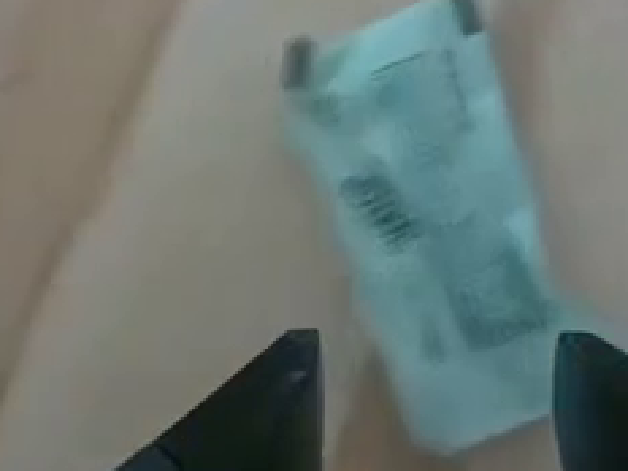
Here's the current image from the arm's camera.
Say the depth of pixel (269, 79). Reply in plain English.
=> Pixel (269, 79) is at a depth of 127 mm.
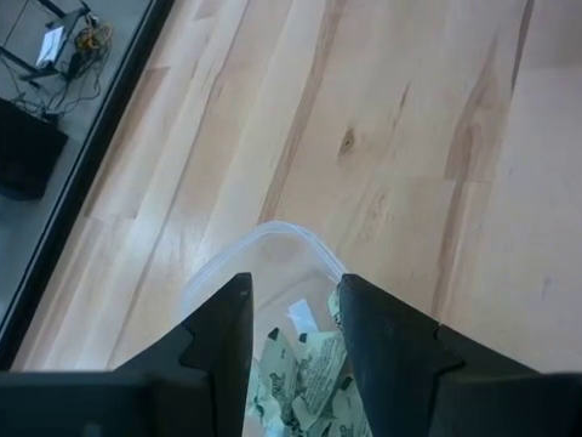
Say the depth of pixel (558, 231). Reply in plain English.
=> Pixel (558, 231) is at a depth of 174 mm.
